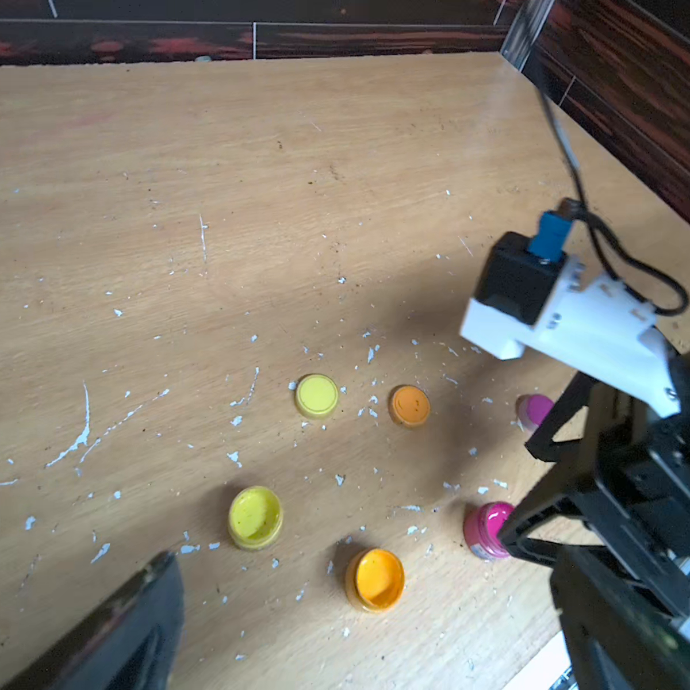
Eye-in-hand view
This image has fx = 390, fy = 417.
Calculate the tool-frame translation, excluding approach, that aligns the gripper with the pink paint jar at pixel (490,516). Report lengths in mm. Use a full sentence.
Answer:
Move the gripper 85 mm to the right and 124 mm down.
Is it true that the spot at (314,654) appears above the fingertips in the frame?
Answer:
No.
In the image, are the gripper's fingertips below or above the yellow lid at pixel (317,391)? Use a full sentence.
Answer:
In the image, the gripper's fingertips are below the yellow lid at pixel (317,391).
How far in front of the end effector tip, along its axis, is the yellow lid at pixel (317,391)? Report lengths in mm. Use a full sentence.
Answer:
The yellow lid at pixel (317,391) lies ahead of the gripper tips, along the gripper axis, by 192 mm.
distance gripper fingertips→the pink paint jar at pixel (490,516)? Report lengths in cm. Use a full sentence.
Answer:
Right now, the pink paint jar at pixel (490,516) is 19.4 cm from the gripper tips.
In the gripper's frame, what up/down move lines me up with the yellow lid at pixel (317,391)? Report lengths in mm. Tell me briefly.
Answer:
The gripper should go 76 mm down.
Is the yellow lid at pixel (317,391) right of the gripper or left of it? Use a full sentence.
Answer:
The lateral correction needed for the yellow lid at pixel (317,391) is to the left.
